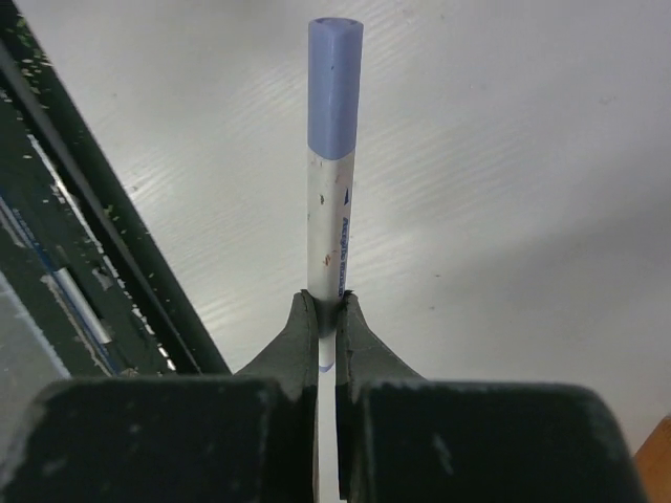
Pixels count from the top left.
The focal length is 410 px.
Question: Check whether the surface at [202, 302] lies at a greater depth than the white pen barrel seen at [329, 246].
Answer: yes

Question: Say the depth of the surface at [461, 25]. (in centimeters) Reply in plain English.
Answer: In camera coordinates, the surface at [461, 25] has a depth of 18.9 centimeters.

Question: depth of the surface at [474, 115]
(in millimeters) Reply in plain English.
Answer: Along the camera's viewing axis, the surface at [474, 115] is 200 millimeters out.

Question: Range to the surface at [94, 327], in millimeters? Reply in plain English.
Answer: The estimated depth of the surface at [94, 327] from the camera is 333 millimeters.

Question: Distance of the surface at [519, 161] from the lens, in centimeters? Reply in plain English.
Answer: Measured from the camera, the surface at [519, 161] is 20.1 centimeters away.

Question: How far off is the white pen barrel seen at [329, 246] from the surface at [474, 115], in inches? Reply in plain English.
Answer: distance from the surface at [474, 115] to the white pen barrel seen at [329, 246] is roughly 4.9 inches

